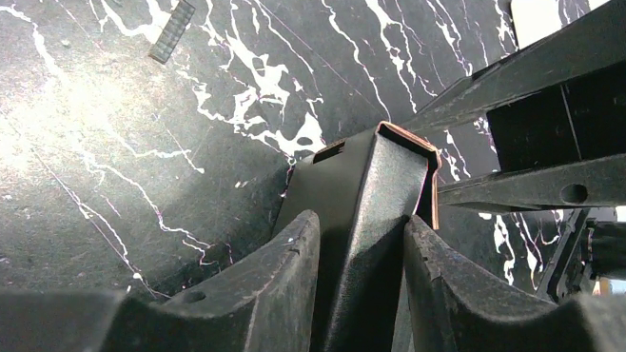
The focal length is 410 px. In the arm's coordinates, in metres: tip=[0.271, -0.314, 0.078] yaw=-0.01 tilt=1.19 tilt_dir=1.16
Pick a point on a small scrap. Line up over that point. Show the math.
Small scrap: pixel (162, 48)
Spot straight below the gripper: (359, 221)
Error right in the image ≈ -0.054 m
Error up in the image ≈ 0.069 m
Image right, in the arm's axes = (cos(yaw), sin(yaw)) = (cos(-0.01), sin(-0.01)) = (1.000, -0.010)
Image up, in the arm's axes = (-sin(yaw), cos(yaw)) = (0.010, 1.000)
Move = error right * image right + error up * image up = -0.054 * (1.000, -0.010) + 0.069 * (0.010, 1.000) = (-0.053, 0.070) m
Target = tip + move = (0.271, -0.314) + (-0.053, 0.070) = (0.218, -0.244) m
Distance to move = sqrt((-0.053)^2 + 0.070^2) = 0.088 m
Lined up before the move (within 0.02 m)? 0.088 >= 0.02, so no
